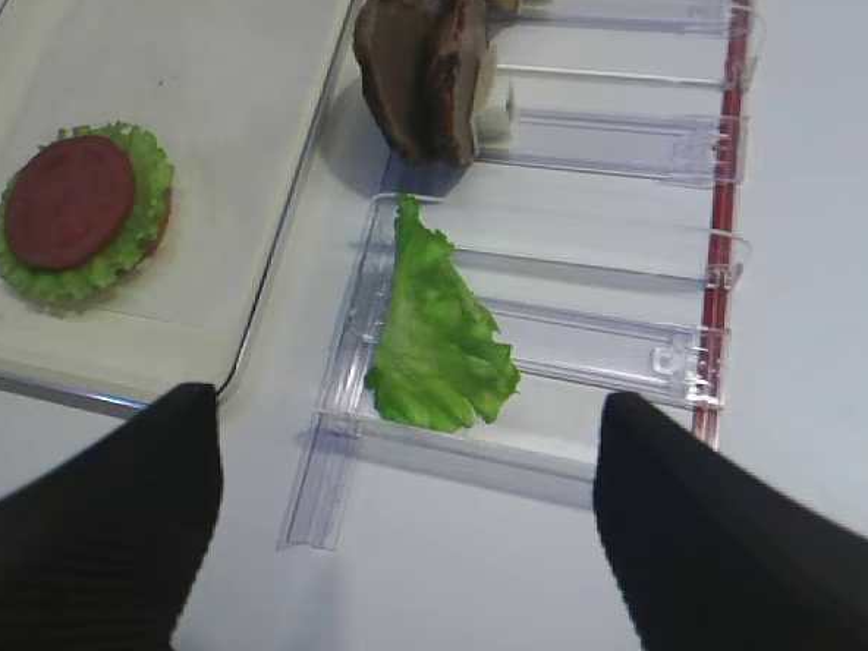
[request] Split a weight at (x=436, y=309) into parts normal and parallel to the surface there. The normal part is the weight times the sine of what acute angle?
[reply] 39°
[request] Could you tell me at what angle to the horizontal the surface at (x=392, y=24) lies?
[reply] 64°
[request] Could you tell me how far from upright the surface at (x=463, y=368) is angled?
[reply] 20°
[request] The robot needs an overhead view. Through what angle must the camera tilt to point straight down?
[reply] 21°
